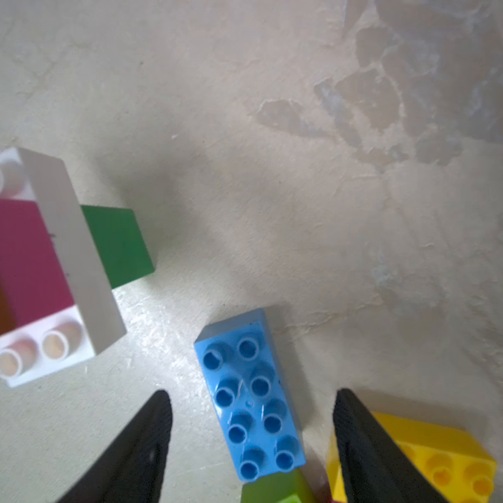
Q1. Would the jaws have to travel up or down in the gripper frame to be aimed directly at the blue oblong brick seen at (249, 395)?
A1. It's down.

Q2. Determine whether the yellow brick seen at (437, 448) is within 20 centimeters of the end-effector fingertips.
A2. yes

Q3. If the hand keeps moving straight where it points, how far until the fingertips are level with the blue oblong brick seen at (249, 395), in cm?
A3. That'd be 2.3 centimeters.

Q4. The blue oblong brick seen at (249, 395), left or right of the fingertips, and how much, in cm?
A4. I'd say 0.2 centimeters left.

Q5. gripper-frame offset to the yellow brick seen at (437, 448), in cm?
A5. Go 7.9 centimeters right, 3.9 centimeters down and 1.1 centimeters forward.

